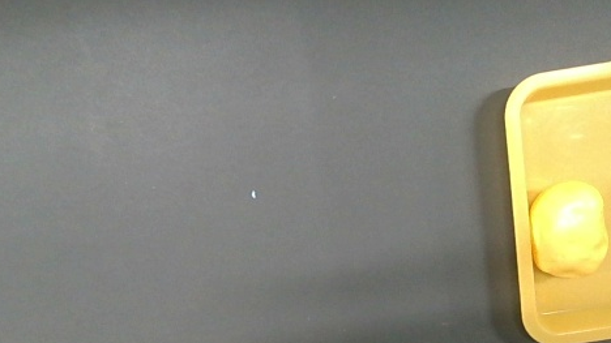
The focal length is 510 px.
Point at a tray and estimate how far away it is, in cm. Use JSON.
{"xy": [585, 123], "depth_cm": 48.8}
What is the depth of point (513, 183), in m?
0.470
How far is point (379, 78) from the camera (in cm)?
48.6
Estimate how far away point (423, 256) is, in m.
0.509
